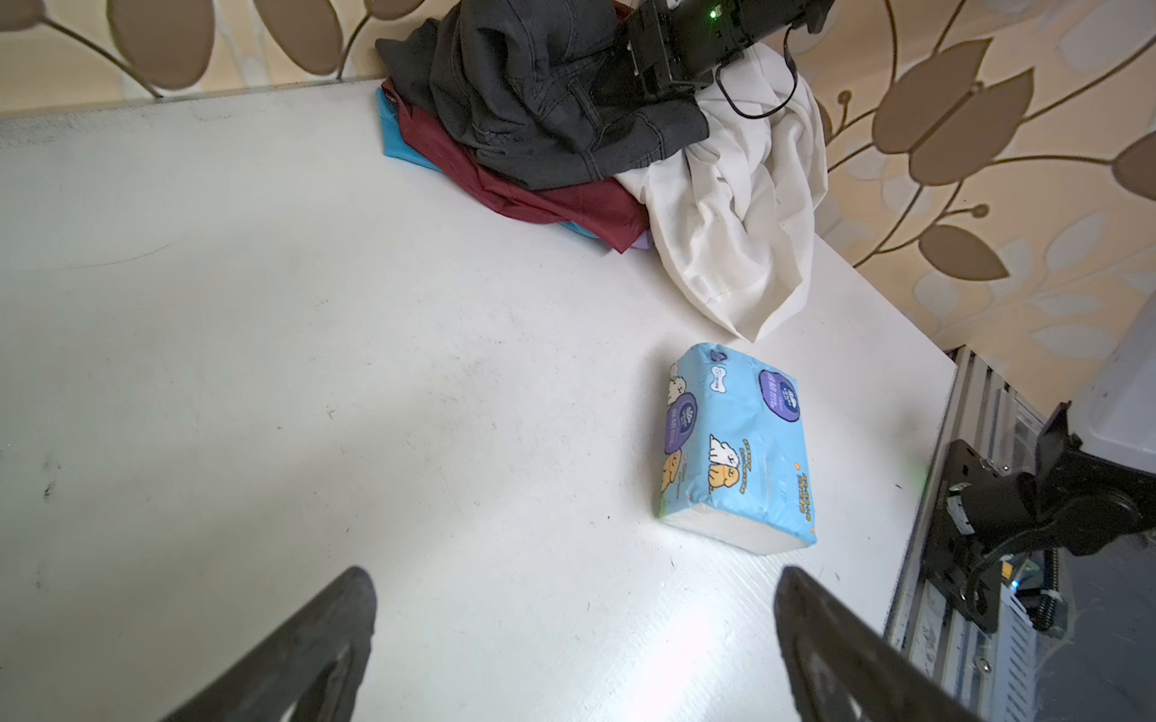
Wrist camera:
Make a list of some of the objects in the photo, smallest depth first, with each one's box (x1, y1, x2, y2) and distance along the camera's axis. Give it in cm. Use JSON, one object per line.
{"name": "blue tissue pack", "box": [659, 344, 816, 555], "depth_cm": 27.9}
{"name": "dark gray denim garment", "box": [376, 0, 709, 190], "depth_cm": 37.6}
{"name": "blue cloth", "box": [377, 88, 598, 238], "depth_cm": 41.2}
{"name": "white cloth", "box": [617, 43, 827, 342], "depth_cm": 42.3}
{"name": "maroon cloth", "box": [382, 79, 650, 253], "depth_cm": 44.2}

